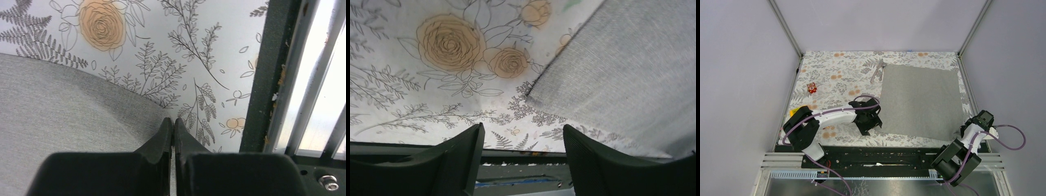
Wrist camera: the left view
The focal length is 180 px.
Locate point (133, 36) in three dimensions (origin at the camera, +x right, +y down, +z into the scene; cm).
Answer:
(-3.3, -5.0, 14.0)

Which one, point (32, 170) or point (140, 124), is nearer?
point (140, 124)

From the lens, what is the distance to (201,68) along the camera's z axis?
14.2 centimetres

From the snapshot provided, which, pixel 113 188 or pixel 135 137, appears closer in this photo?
pixel 113 188

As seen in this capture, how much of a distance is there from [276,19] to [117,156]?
146mm

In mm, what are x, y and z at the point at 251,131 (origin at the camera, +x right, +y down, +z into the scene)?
(77, 31, 177)

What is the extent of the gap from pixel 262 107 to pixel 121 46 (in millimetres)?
137

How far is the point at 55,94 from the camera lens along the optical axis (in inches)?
7.07

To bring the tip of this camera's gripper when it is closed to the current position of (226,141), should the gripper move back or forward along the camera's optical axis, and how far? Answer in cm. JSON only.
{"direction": "forward", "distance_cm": 2.0}

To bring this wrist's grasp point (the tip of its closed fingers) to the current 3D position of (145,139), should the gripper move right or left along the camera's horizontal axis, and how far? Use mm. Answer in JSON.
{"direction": "left", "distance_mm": 29}

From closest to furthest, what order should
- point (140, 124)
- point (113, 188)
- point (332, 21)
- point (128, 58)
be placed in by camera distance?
point (113, 188), point (332, 21), point (128, 58), point (140, 124)

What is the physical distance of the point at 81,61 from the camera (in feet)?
0.521

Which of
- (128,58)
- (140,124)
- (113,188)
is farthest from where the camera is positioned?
(140,124)

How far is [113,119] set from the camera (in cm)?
18.1

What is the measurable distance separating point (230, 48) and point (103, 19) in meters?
0.101

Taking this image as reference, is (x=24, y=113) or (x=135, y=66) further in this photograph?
(x=24, y=113)

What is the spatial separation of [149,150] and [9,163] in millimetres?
296

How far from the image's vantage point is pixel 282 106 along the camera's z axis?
146 millimetres

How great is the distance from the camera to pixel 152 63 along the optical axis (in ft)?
0.484

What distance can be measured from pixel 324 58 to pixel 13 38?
0.840 ft

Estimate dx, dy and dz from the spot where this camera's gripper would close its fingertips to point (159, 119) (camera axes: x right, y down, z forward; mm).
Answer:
(-14, 0, 20)

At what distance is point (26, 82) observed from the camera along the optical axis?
7.07 inches

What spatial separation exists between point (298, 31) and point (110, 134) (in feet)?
0.633

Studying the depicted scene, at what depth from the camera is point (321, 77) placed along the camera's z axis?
127mm

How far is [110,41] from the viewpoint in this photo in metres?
0.145

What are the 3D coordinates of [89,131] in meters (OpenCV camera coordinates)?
(-0.094, 0.034, 0.195)

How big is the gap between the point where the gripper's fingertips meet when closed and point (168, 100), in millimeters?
22
